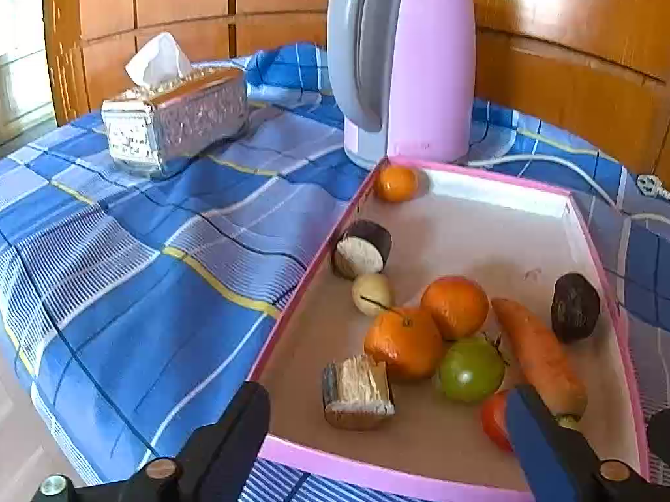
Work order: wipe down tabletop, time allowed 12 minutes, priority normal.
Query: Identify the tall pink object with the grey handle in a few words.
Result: An electric kettle
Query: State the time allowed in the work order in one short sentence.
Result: The time allowed is 12 minutes.
Query: Please check if the cut brown chunk located at (357, 394)'s width goes beyond 0.017 m.
Result: Yes
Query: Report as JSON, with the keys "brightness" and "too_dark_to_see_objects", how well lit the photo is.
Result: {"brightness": "well lit", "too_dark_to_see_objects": false}
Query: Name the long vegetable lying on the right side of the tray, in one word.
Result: Carrot
